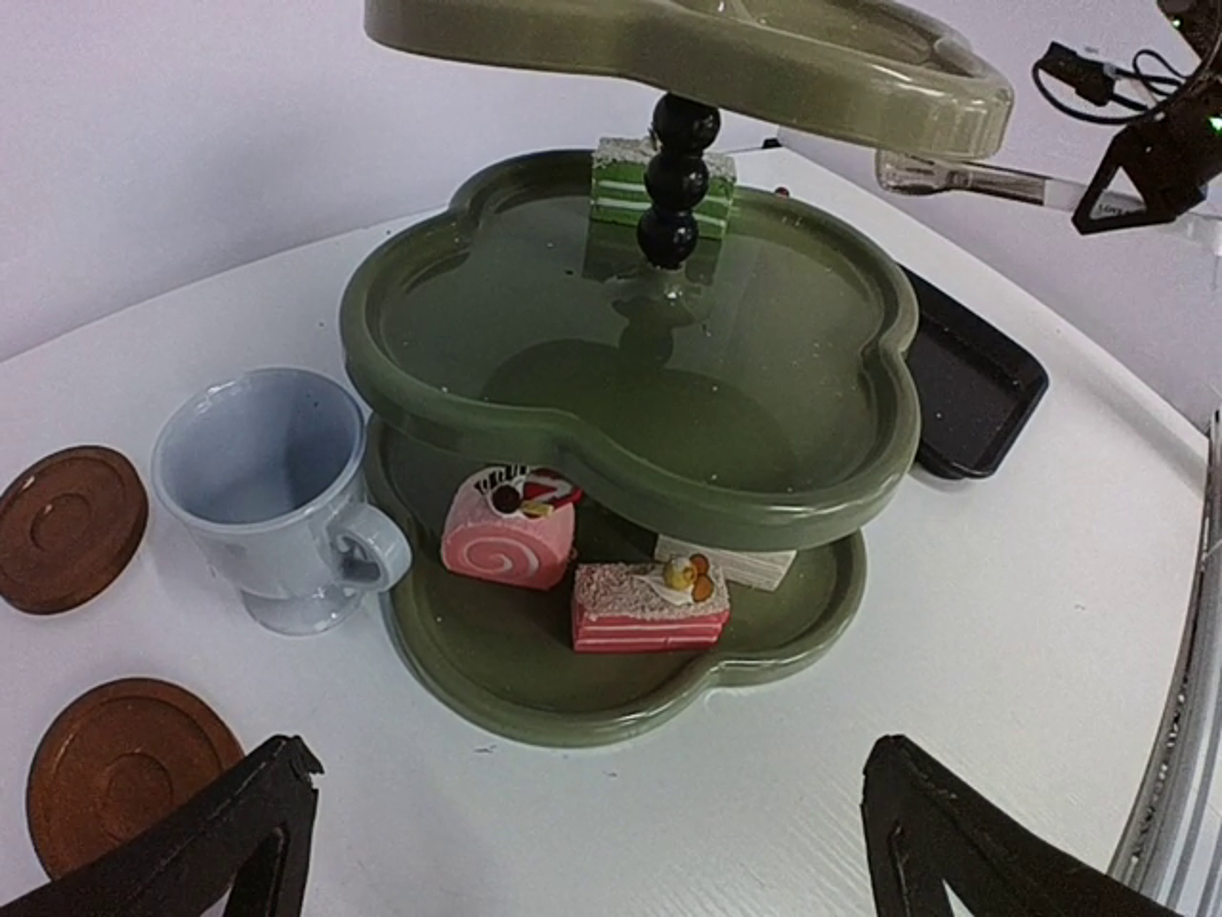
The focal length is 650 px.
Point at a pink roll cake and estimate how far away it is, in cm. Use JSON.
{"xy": [524, 553], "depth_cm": 28.4}
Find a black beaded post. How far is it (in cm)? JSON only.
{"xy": [684, 125], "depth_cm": 19.5}
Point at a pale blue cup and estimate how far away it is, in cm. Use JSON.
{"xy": [256, 459], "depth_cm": 26.5}
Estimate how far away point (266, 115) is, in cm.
41.7
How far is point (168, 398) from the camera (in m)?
0.358
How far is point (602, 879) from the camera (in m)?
0.214
